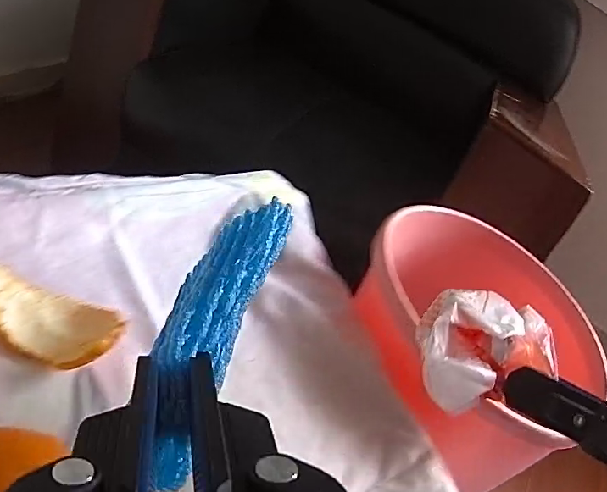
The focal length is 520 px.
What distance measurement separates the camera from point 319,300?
323 mm

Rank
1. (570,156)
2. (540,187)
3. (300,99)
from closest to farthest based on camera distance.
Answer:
(540,187) → (570,156) → (300,99)

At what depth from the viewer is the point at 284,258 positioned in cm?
33.8

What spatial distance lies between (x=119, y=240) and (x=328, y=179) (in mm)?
506

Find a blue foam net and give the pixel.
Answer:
(231,284)

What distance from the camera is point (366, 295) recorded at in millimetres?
337

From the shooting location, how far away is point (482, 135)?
663mm

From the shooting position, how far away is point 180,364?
0.122m

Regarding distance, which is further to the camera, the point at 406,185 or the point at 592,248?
the point at 592,248

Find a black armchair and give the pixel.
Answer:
(349, 64)

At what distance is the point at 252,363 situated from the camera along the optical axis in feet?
0.908

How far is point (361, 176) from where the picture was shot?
0.817 meters

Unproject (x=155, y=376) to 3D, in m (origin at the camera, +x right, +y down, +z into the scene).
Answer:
(-0.033, 0.030, 0.112)

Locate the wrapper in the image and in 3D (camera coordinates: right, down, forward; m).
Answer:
(476, 344), at (0.074, 0.040, 0.209)

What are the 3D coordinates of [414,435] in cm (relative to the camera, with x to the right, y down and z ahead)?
(6.4, 10.2, 26.9)

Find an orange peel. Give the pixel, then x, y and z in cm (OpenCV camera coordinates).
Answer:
[48, 314], at (-12.3, 3.5, 23.2)

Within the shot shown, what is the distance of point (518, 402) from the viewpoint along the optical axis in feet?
0.659

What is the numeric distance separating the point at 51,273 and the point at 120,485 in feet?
0.704

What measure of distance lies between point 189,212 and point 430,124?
87.3 centimetres

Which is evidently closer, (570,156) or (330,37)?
(570,156)

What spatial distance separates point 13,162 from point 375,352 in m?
1.008
